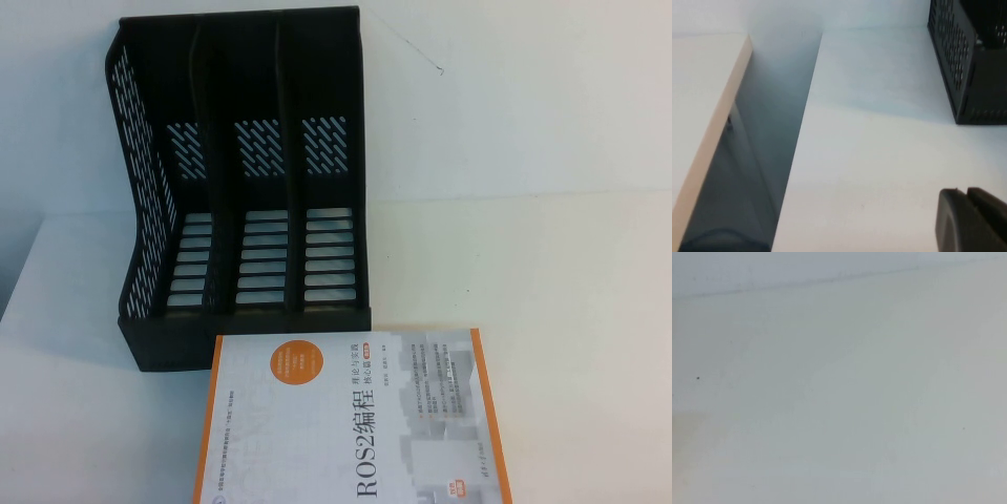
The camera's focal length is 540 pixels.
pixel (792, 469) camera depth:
371mm
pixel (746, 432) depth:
410mm
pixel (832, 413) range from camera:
416mm
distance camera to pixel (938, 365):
451mm
